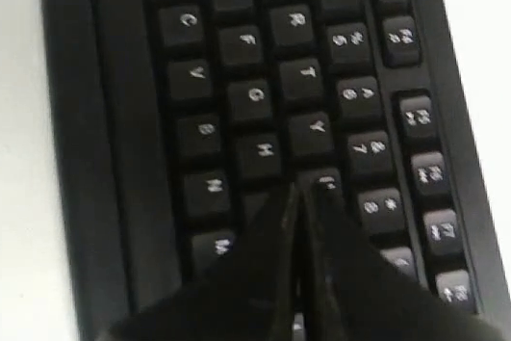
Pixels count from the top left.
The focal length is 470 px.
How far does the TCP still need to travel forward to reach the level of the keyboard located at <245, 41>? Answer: 0.064 metres along the approach axis.
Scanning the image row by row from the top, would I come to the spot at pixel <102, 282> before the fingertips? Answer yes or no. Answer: No.
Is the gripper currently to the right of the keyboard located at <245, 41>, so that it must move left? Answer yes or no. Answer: yes
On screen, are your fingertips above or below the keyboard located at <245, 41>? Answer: In the photo, the fingertips are below the keyboard located at <245, 41>.
